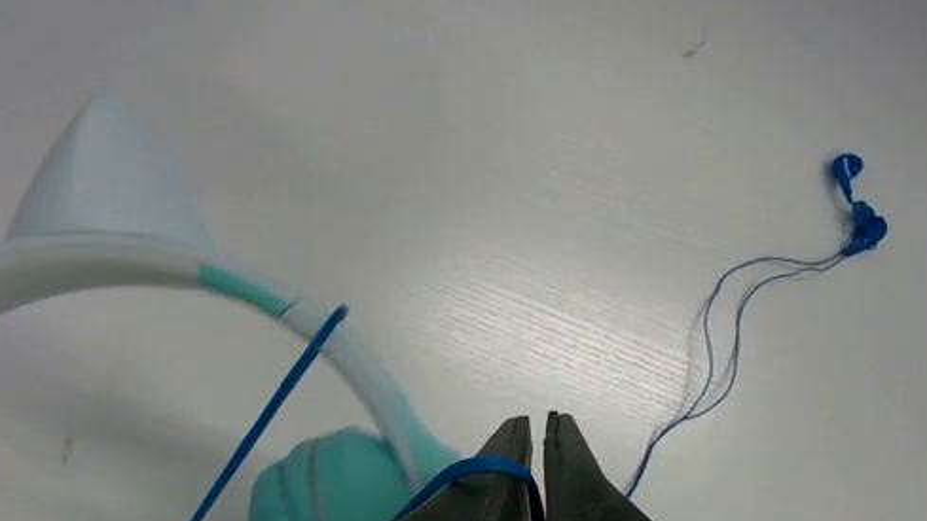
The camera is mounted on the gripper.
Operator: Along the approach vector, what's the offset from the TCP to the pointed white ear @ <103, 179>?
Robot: 0.070 meters
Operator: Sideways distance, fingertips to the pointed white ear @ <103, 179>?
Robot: left 0.111 meters
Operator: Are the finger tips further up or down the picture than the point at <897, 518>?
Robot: up
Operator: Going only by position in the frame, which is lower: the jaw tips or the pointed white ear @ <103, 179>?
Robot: the jaw tips
